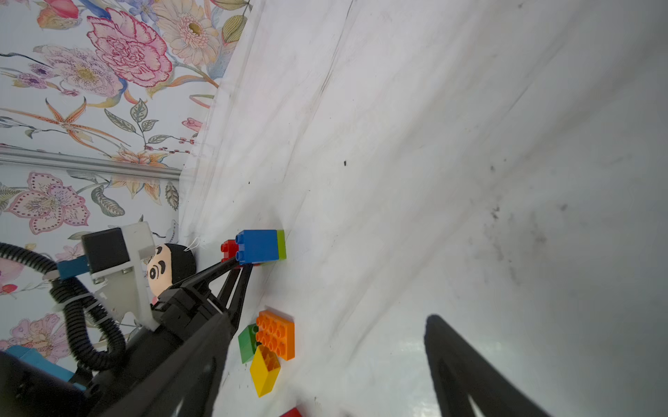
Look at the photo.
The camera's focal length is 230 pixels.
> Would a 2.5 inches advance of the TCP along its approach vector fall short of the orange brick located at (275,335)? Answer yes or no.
Yes.
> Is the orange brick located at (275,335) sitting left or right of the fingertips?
To grasp the orange brick located at (275,335), the jaws have to slide left.
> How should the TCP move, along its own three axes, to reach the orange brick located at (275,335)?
In the end effector's own frame, reaching the orange brick located at (275,335) takes a move of 2.2 inches left, 5.7 inches down and 4.0 inches forward.
